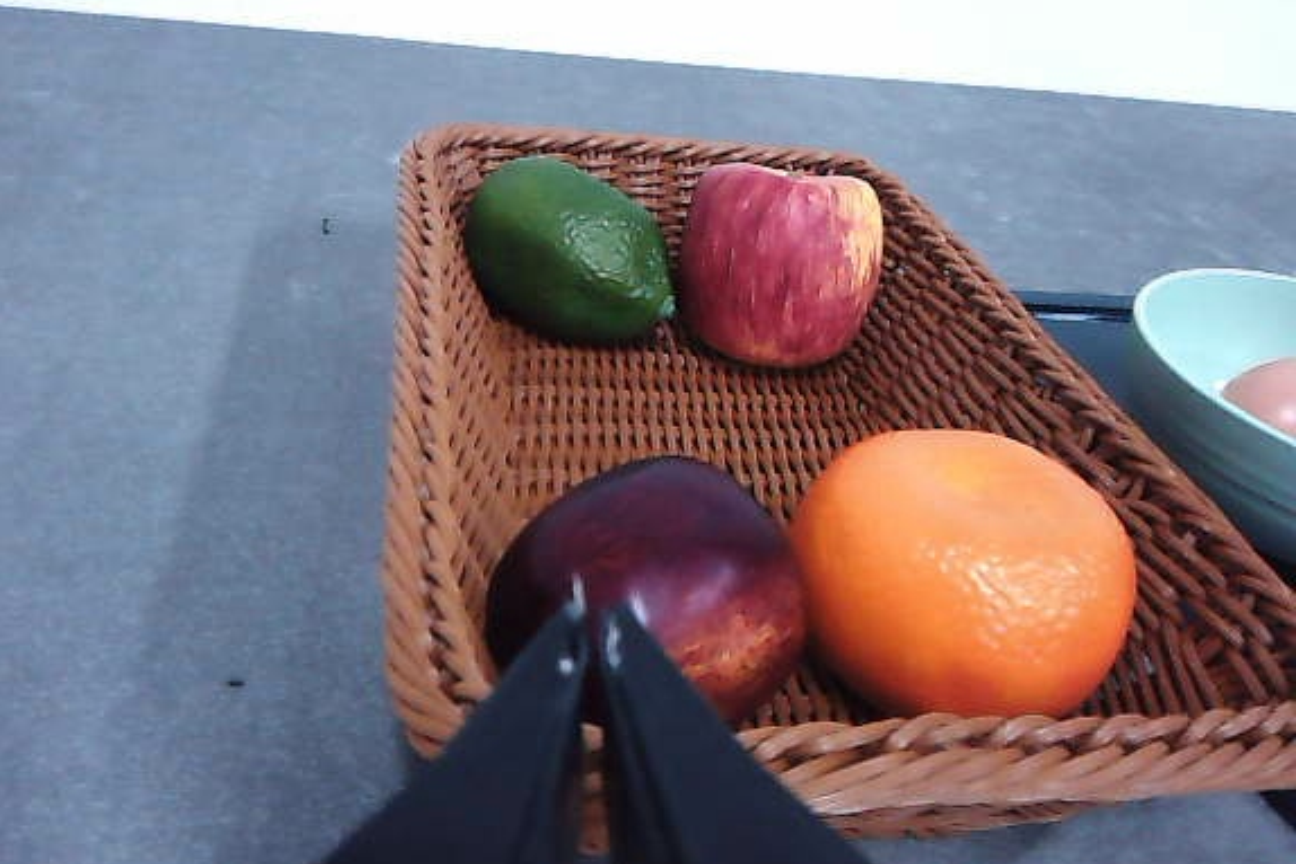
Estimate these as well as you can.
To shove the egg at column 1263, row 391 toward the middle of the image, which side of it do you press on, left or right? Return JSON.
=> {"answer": "right"}
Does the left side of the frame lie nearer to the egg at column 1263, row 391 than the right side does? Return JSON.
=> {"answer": "no"}
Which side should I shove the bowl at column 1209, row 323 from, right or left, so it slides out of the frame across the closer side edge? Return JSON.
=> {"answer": "left"}
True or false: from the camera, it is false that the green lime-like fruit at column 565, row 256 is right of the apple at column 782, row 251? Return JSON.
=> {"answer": "true"}
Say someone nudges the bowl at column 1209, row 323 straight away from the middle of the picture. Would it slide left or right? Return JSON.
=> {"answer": "right"}
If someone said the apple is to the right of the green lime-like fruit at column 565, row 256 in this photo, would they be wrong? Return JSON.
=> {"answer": "no"}
